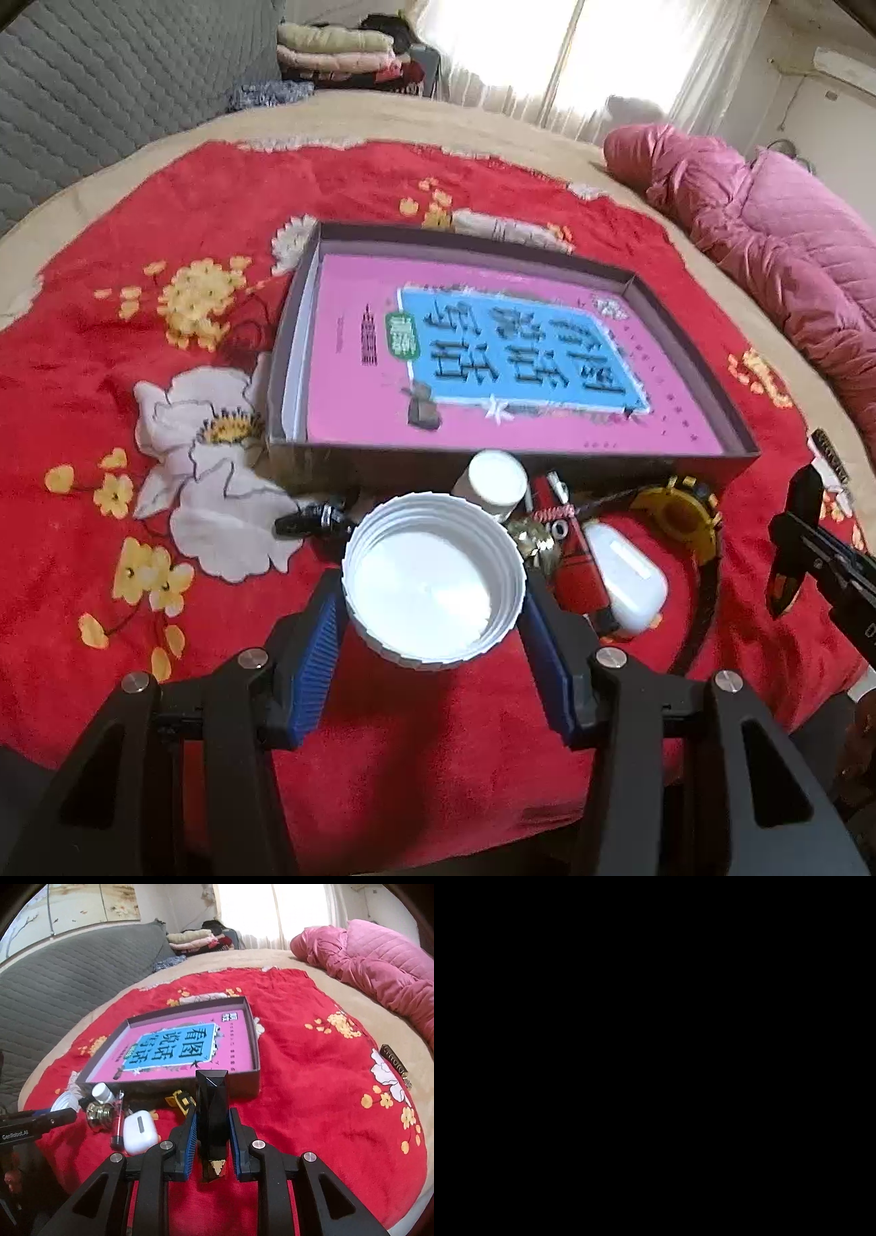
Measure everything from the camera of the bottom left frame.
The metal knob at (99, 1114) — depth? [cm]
17.2cm
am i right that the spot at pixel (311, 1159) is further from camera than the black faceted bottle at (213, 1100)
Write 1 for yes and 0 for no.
0
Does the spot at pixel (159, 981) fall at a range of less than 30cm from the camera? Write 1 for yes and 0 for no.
0
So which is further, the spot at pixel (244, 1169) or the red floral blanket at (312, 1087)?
the red floral blanket at (312, 1087)
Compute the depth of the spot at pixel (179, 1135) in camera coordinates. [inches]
3.4in
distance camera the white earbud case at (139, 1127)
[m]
0.170m
